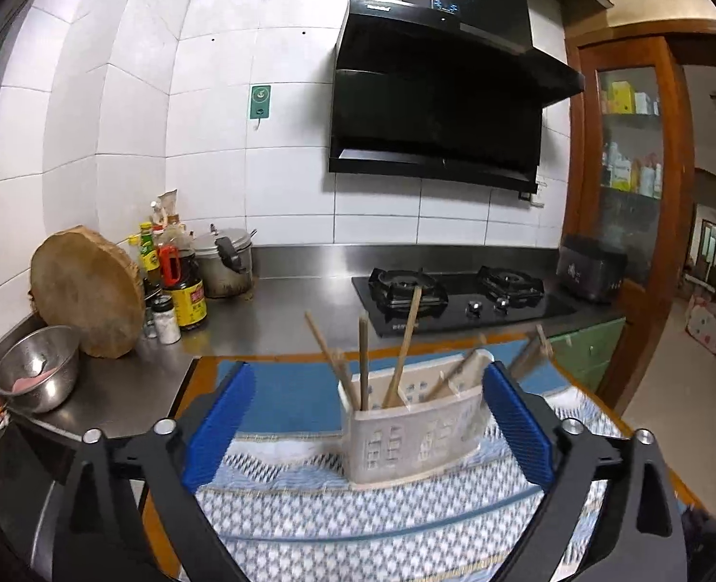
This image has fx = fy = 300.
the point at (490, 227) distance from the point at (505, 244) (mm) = 124
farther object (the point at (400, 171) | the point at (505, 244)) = point at (505, 244)
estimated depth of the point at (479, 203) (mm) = 1139
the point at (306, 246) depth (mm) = 1063
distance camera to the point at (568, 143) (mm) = 1096
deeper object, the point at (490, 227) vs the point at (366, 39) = point at (490, 227)
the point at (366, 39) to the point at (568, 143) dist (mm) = 1161
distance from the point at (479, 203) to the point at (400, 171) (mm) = 394
